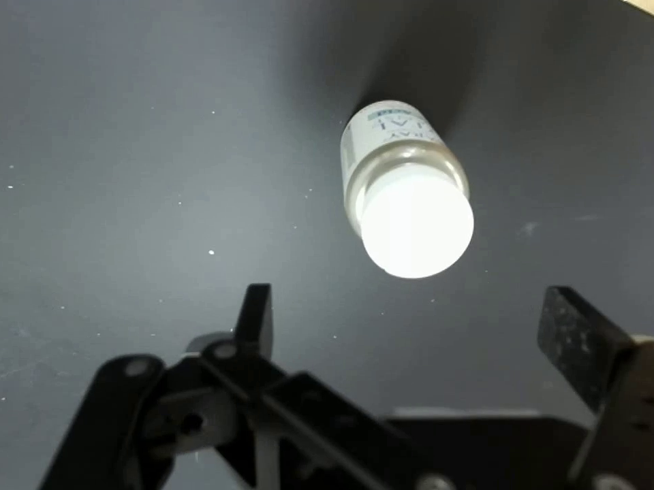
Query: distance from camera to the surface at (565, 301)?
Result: 14.6 cm
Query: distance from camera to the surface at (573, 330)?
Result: 14.1 cm
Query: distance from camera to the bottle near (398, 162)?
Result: 19.8 cm
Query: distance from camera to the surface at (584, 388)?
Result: 13.6 cm
